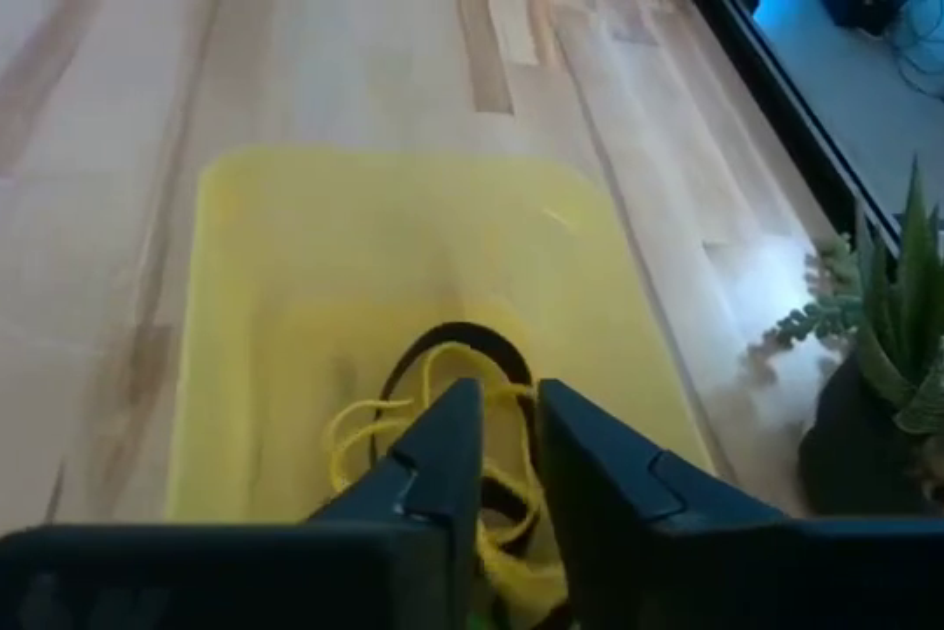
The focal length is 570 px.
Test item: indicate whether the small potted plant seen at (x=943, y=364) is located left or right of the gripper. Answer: right
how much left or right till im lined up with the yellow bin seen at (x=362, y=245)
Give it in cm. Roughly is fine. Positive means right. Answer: -5
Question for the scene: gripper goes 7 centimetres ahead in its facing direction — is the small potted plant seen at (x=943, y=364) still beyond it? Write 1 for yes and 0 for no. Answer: 0
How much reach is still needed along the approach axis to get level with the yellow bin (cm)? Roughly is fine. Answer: 10
